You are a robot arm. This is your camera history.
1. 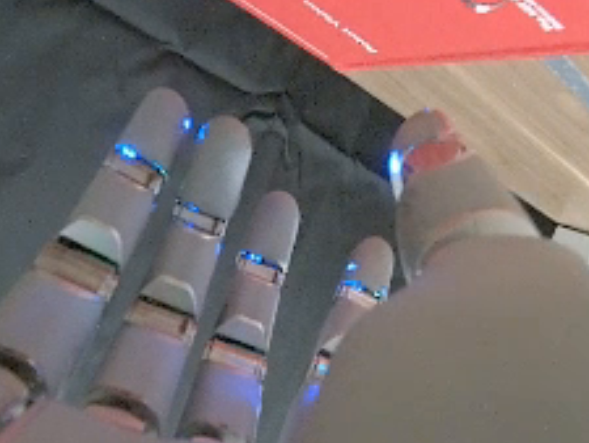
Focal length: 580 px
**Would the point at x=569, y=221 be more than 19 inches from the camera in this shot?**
yes

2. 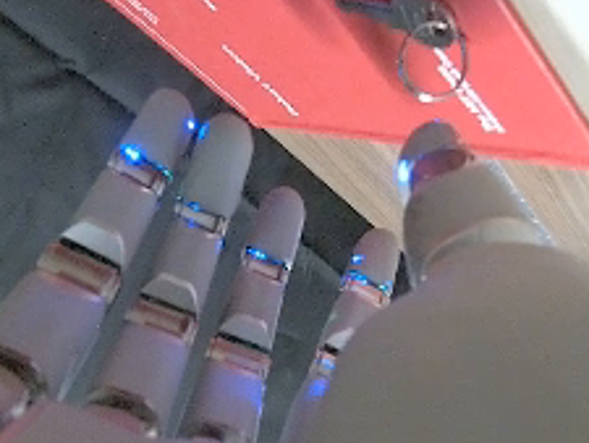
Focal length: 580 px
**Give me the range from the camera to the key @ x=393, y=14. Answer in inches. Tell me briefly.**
That's 6 inches.

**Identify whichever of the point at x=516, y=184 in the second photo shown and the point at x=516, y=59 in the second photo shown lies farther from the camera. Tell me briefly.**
The point at x=516, y=184 in the second photo shown, I'd say.

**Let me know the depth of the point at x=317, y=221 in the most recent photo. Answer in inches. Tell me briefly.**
About 28 inches.

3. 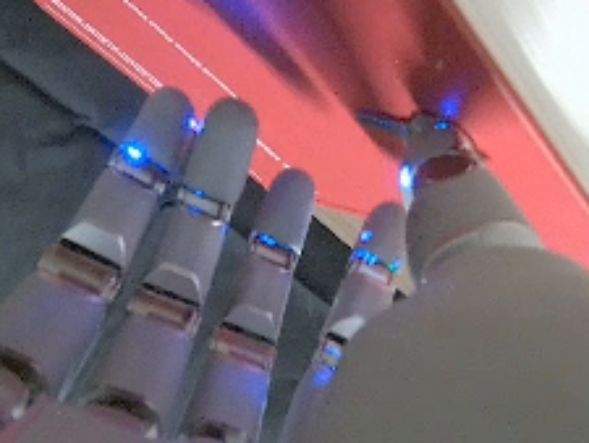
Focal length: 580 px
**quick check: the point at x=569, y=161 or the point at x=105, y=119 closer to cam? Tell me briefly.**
The point at x=569, y=161 is closer.

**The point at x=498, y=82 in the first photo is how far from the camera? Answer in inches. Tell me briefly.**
Estimated at 16 inches.

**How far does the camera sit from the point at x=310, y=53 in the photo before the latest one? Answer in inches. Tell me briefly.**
9 inches or so.

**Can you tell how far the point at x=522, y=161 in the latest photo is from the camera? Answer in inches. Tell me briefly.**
Approximately 6 inches.

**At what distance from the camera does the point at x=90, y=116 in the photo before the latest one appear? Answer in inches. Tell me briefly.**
Roughly 19 inches.

